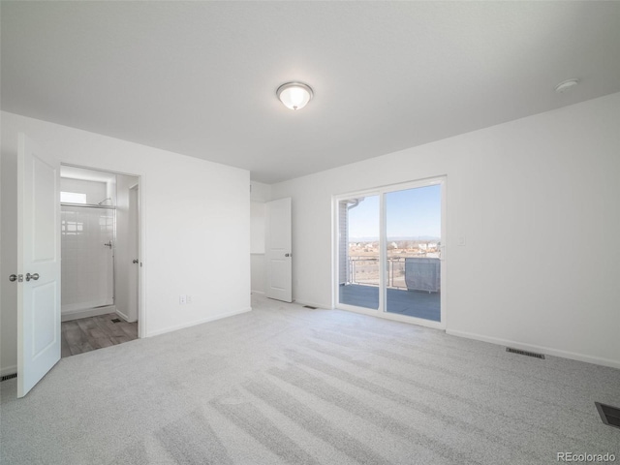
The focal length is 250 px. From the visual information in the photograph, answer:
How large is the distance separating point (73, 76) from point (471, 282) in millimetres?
4443

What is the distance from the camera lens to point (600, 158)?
2.44 m

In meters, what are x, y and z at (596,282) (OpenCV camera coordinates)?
(2.76, 0.48, 2.45)

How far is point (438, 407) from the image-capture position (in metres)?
1.85

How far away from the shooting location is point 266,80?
208cm

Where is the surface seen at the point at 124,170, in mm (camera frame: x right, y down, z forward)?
(-2380, -789, 3260)

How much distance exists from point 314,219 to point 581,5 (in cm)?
391

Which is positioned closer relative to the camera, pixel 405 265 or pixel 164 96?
pixel 164 96

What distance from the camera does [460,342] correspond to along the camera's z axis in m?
3.03

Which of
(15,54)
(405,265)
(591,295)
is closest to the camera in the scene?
(15,54)

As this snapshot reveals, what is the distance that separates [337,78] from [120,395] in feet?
10.2

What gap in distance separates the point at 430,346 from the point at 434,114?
2568 mm

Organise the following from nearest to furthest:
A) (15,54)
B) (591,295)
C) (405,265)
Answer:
(15,54), (591,295), (405,265)

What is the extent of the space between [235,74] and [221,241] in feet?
9.20

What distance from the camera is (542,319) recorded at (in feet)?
8.84

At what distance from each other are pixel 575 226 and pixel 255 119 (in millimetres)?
3456

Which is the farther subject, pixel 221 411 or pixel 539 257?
pixel 539 257

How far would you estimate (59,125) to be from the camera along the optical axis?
2.80 m

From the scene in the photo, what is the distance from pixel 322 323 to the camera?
3.80 m

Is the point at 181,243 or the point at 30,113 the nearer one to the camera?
the point at 30,113

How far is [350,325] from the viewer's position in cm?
365

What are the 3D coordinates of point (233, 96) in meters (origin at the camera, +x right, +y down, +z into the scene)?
(-0.69, -1.23, 2.30)

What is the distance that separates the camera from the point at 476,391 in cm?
203
